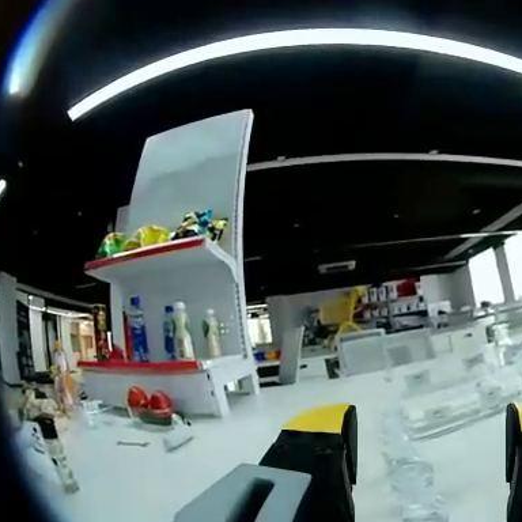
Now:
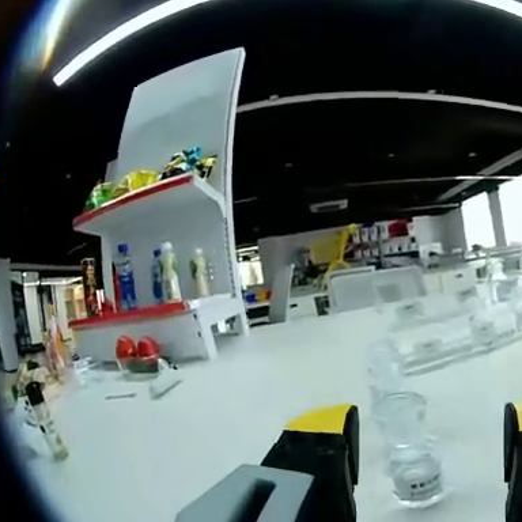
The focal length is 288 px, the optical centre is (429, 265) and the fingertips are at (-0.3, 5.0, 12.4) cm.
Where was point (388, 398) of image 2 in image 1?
[400, 468]
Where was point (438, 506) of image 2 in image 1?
out of view
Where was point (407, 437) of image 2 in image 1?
[417, 499]
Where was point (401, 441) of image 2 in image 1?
[412, 502]
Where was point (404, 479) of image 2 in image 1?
out of view
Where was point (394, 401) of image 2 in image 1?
[406, 471]
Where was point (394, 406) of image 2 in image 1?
[406, 475]
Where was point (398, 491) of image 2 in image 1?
out of view
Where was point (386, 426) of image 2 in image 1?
[399, 490]
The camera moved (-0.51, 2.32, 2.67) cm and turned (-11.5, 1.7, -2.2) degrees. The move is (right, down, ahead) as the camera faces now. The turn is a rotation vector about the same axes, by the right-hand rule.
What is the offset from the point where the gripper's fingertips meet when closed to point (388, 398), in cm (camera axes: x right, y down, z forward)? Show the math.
Same point in image 1: (400, 468)
Lens distortion: too large to triangulate
Depth by eye ≈ 18.2 cm
Right of the camera ≈ -2.8 cm
Down from the camera ≈ 9.2 cm
Offset = (right, down, depth) - fingertips = (-2.8, 9.2, 18.2) - (-0.3, 5.0, 12.4) = (-2.5, 4.2, 5.8) cm
Between the fingers? no
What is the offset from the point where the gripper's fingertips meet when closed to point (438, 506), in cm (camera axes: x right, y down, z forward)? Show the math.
Same point in image 1: out of view, so can't triangulate
Depth by eye ≈ 15.9 cm
Right of the camera ≈ 0.7 cm
Down from the camera ≈ 17.9 cm
Offset = (right, down, depth) - fingertips = (0.7, 17.9, 15.9) - (-0.3, 5.0, 12.4) = (1.0, 12.9, 3.5) cm
Between the fingers? no
